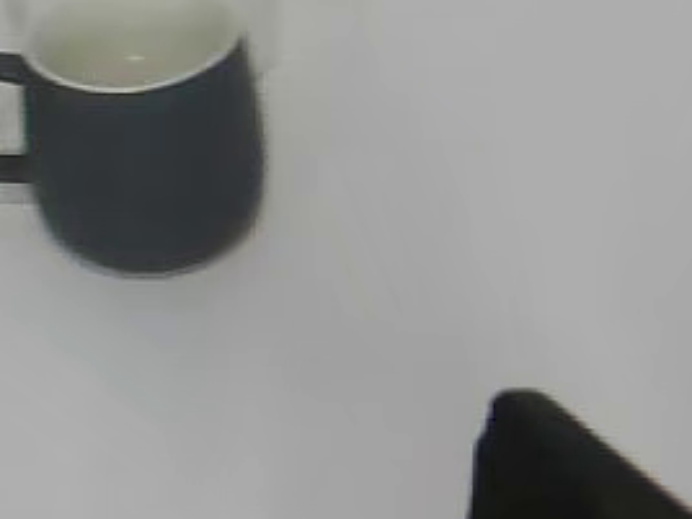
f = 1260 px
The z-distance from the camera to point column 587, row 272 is 17.8 inches.
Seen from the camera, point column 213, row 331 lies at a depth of 16.9 inches.
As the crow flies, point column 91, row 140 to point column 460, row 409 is 5.8 inches.
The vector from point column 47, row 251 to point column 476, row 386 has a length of 6.4 inches.
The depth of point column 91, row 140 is 16.2 inches.
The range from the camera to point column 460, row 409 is 16.0 inches.
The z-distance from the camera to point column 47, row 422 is 15.8 inches.
